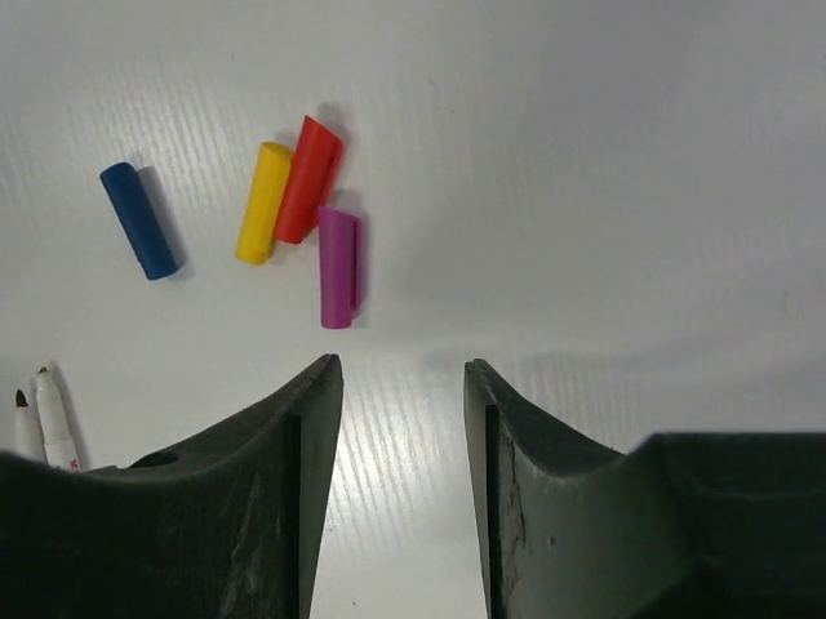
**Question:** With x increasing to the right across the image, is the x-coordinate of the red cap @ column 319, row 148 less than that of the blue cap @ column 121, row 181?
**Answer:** no

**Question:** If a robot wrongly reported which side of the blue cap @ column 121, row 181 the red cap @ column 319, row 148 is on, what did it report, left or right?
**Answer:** left

